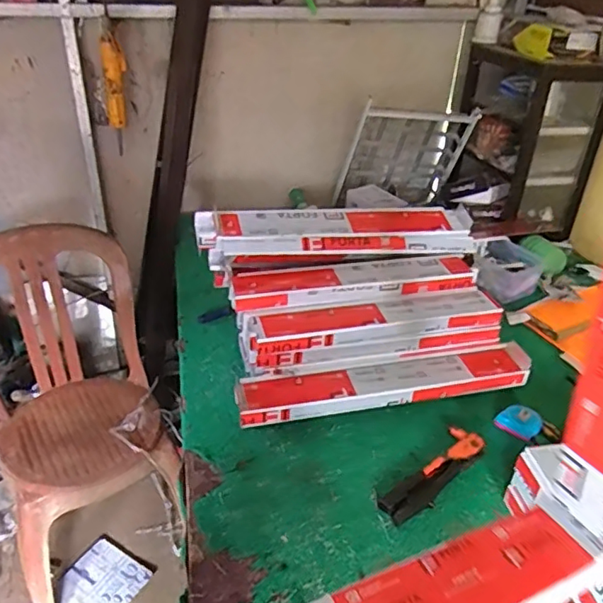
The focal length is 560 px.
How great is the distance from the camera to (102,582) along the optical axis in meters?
1.450

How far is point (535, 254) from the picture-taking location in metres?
1.560

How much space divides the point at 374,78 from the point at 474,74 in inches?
12.83

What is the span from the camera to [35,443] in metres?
1.271

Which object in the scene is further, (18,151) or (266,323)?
(18,151)

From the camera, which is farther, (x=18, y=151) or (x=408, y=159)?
(x=408, y=159)

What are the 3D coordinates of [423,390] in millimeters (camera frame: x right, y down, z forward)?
(242, 176, 1104)

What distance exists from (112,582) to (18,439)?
1.551ft

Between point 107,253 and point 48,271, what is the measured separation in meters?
0.308

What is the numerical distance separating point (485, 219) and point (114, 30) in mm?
1193

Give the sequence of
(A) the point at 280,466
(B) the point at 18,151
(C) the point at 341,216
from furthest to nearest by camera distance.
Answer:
(B) the point at 18,151 > (C) the point at 341,216 > (A) the point at 280,466

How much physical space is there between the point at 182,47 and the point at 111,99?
25.5 centimetres

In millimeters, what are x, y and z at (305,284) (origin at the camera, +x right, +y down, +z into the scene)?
(8, -36, 1149)

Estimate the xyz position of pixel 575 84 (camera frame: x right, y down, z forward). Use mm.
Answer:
(760, -601, 1545)

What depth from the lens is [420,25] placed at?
179.0 centimetres

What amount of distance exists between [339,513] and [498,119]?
134.9 cm

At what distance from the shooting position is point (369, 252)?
4.029 feet

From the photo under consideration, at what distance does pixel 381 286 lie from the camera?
1.169 m

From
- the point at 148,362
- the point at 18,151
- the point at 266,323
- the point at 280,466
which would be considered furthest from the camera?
the point at 148,362

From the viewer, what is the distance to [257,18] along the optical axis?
1.643 m

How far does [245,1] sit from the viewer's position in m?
1.593

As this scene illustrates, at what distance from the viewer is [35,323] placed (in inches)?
67.09
